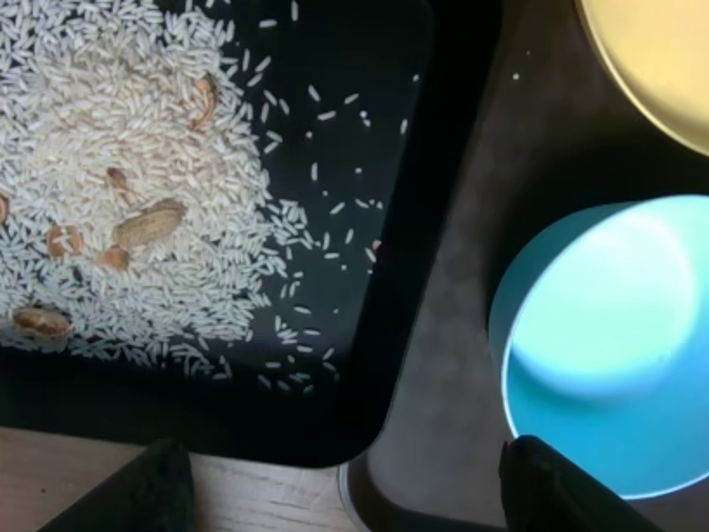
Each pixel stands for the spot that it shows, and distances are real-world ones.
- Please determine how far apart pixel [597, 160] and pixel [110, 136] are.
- Around 189 mm.
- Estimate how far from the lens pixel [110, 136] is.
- 198 mm or so.
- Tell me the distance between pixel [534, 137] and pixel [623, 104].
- Best guess: 38 mm.
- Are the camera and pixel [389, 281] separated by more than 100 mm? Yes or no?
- yes
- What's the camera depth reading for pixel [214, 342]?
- About 228 mm from the camera.
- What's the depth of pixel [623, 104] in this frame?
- Maybe 226 mm.
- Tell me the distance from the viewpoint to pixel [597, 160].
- Close to 231 mm.
